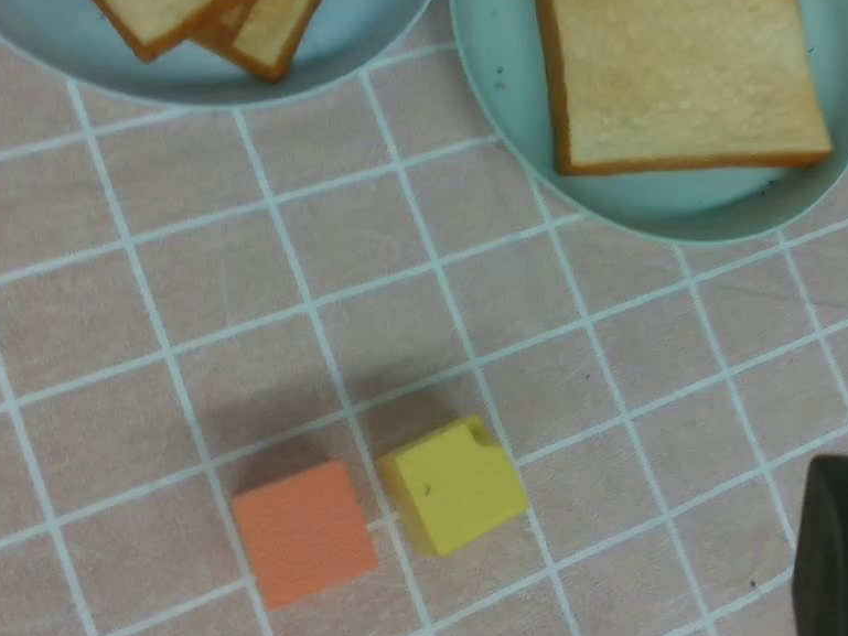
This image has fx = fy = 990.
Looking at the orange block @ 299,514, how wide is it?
3.7cm, roughly.
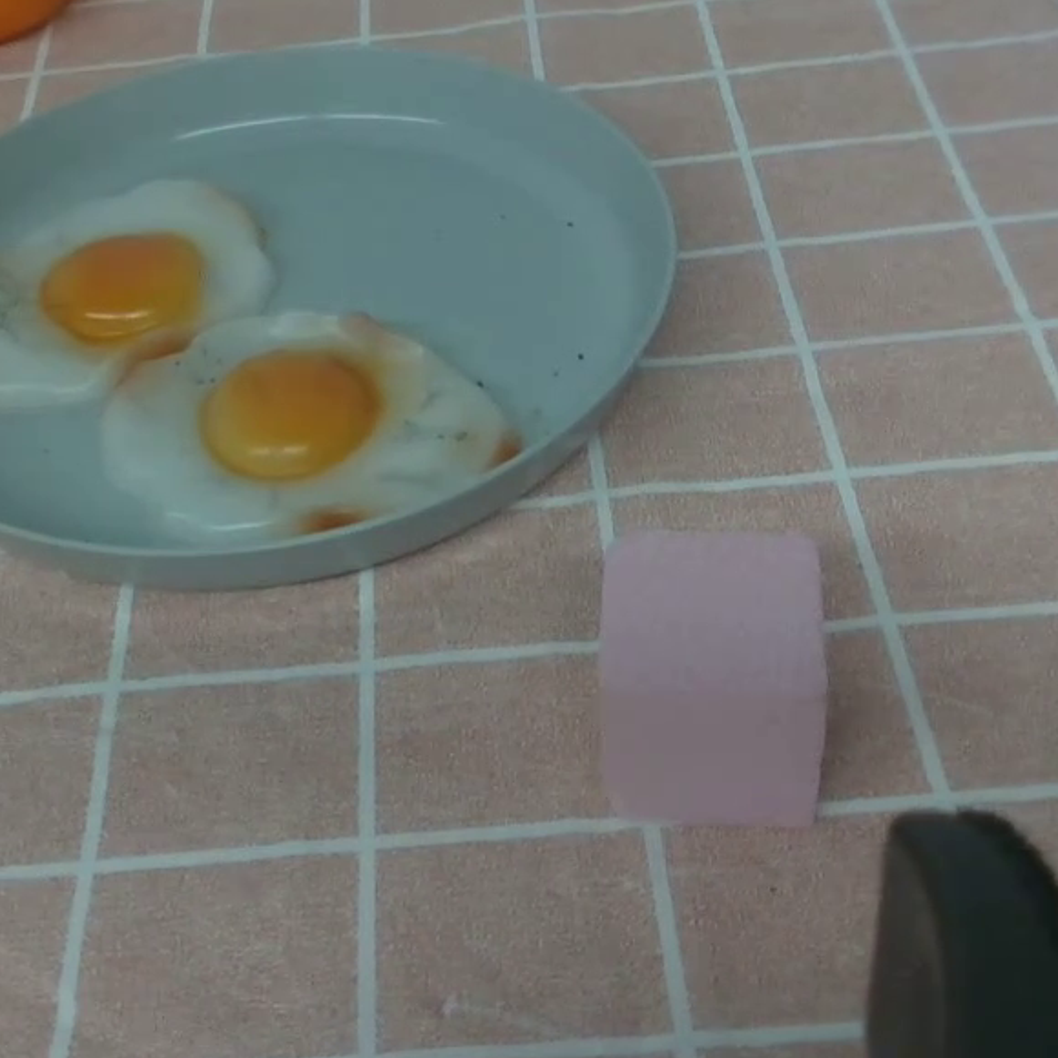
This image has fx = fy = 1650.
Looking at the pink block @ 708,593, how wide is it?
3.6cm, roughly.
